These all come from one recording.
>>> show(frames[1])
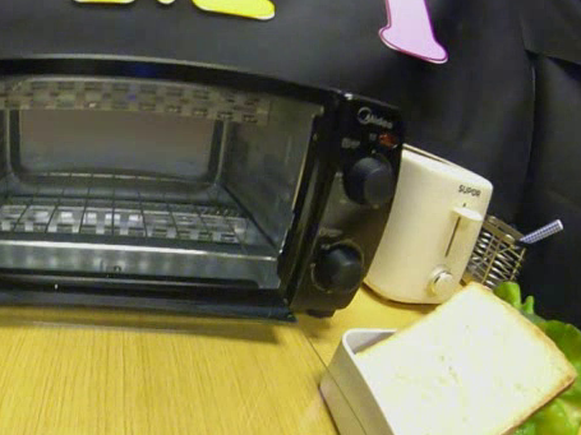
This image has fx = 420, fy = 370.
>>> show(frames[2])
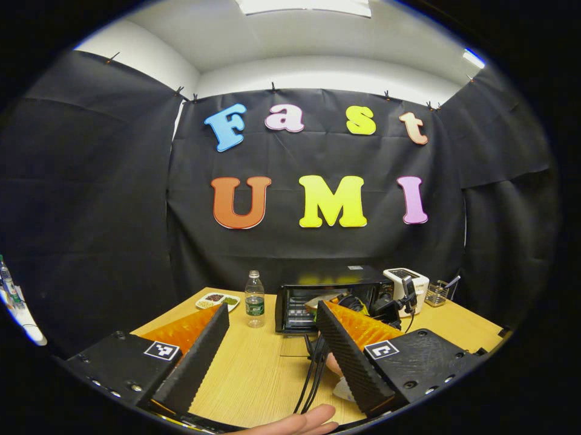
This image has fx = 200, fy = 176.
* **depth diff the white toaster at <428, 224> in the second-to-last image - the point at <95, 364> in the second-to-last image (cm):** 15.3
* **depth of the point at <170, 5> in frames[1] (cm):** 55.2
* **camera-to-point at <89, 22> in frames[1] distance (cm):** 50.8
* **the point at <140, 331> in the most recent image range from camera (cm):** 32.0
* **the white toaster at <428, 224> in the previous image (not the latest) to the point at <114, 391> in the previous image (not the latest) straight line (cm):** 29.4
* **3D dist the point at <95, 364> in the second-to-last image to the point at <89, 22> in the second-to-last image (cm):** 56.4
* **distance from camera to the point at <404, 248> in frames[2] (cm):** 84.5
